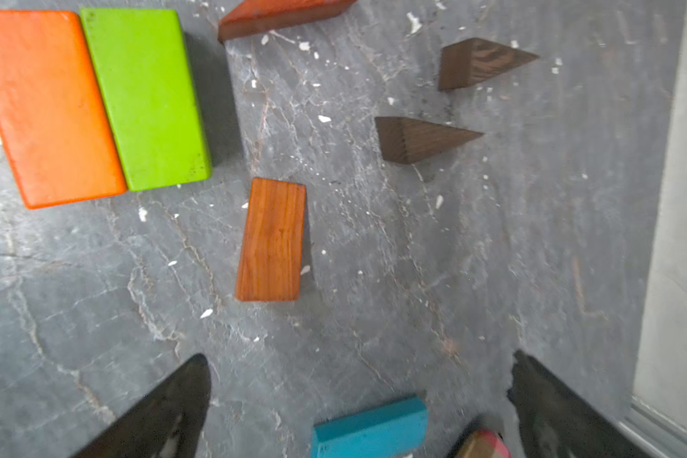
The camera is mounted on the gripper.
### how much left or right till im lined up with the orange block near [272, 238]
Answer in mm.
50 mm left

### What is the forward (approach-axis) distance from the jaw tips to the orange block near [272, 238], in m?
0.069 m

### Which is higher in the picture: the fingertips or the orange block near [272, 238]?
the orange block near [272, 238]

